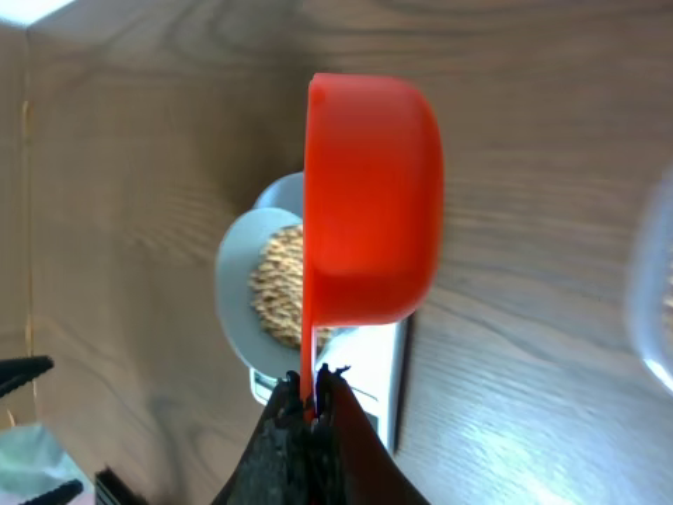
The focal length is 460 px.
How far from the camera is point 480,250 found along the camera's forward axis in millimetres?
303

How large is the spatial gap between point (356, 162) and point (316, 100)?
1.6 centimetres

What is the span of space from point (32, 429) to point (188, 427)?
656 mm

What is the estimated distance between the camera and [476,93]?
11.68 inches

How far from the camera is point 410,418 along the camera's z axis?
34.6cm

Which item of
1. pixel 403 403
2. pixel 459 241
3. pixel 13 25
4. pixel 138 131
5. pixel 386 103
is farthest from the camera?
pixel 13 25

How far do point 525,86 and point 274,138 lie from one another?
0.215m

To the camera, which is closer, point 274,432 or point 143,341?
point 274,432

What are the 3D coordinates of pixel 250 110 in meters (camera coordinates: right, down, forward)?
(-0.083, -0.136, 0.430)

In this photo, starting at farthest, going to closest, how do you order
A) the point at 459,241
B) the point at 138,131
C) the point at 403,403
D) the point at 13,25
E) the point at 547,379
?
the point at 13,25
the point at 138,131
the point at 403,403
the point at 459,241
the point at 547,379

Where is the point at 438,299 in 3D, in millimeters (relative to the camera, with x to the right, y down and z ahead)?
(70, 33, 324)

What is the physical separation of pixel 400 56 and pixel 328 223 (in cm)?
27.8

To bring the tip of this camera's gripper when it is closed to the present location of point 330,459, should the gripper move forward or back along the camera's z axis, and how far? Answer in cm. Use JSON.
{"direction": "back", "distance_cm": 2.8}

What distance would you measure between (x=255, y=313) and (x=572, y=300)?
0.720ft

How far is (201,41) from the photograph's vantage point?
1.546 feet

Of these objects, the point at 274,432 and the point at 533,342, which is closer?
the point at 274,432

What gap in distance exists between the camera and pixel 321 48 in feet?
1.217

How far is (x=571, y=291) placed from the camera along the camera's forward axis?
27.2 centimetres

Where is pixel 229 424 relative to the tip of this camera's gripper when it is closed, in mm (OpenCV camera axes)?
(-109, 153, 393)

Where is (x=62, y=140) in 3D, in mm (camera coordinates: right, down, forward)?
(-459, -187, 721)

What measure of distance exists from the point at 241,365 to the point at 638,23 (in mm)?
409

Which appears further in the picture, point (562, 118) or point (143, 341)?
point (143, 341)

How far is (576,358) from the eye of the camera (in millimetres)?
273

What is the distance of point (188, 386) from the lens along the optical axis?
1.747 feet

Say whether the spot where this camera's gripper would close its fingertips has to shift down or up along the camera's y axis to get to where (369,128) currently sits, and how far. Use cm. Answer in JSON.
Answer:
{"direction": "up", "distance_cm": 5.9}

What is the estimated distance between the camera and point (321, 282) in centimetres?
9.1

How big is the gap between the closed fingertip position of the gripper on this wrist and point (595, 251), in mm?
229
